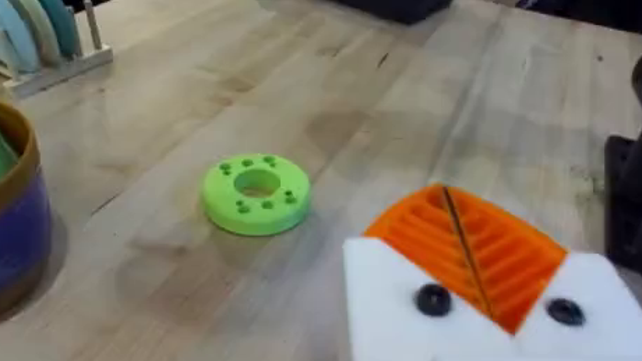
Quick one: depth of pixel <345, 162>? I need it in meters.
Roughly 0.487 meters
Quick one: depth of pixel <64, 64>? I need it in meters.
Roughly 0.558 meters
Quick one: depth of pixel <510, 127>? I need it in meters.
Roughly 0.564 meters
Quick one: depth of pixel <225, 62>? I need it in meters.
Roughly 0.631 meters
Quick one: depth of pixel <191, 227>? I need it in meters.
Roughly 0.400 meters
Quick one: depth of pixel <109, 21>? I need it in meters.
Roughly 0.698 meters
